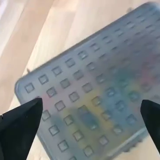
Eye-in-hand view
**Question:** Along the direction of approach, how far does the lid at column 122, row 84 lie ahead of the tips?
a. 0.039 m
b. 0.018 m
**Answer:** a

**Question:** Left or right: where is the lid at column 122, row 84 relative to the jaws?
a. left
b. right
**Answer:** b

